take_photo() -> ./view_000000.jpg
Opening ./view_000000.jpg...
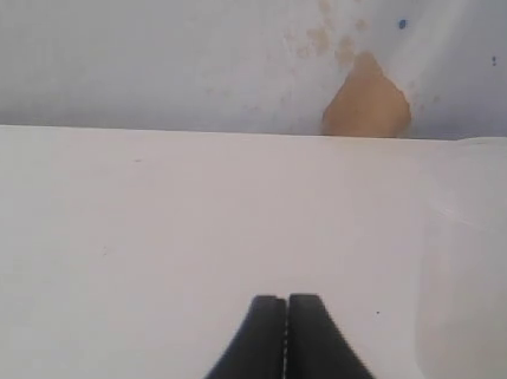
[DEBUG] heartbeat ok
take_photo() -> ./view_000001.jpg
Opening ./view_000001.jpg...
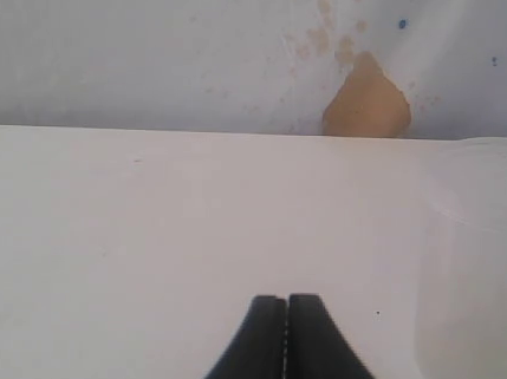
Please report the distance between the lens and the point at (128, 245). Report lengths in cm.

52.1 cm

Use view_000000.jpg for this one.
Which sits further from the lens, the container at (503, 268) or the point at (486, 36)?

the point at (486, 36)

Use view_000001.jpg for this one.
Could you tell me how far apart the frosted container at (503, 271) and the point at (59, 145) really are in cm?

56.6 cm

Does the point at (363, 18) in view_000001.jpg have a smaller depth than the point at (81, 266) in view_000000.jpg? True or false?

false

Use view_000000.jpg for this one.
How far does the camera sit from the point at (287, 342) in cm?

9.7 cm

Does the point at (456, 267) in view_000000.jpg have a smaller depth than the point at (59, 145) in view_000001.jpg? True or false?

true

